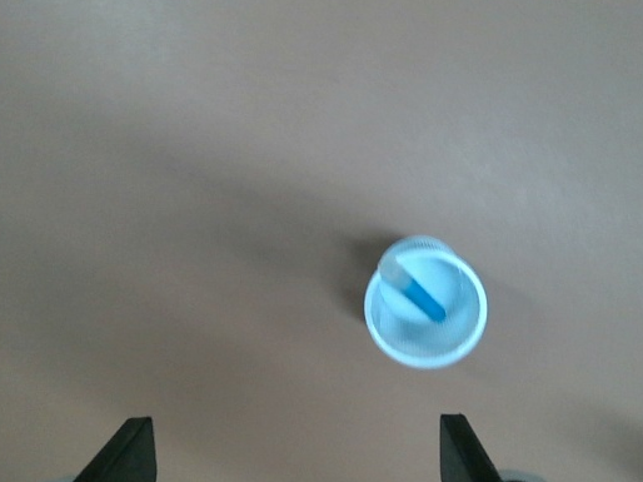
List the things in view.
light blue cup, blue marker-like stick, gripper fingers
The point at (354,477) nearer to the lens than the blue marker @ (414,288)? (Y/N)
N.
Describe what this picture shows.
A light blue cup with a blue marker-like stick inside sits on a plain greyish surface, with two dark gripper fingers at the bottom edge.
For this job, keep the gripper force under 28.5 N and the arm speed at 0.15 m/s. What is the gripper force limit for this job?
The gripper force must stay under 28.5 N.
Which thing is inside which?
blue stick in the light blue cup
